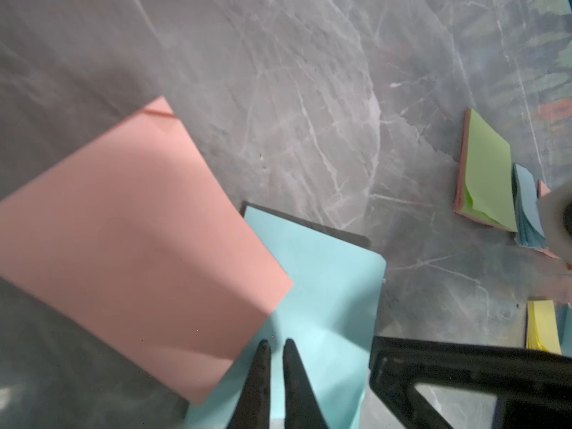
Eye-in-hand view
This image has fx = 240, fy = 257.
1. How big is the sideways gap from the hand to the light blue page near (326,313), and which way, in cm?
right 2.1 cm
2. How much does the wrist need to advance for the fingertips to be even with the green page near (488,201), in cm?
around 10.5 cm
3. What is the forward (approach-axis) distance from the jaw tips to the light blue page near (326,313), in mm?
around 18 mm
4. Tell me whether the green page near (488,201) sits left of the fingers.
no
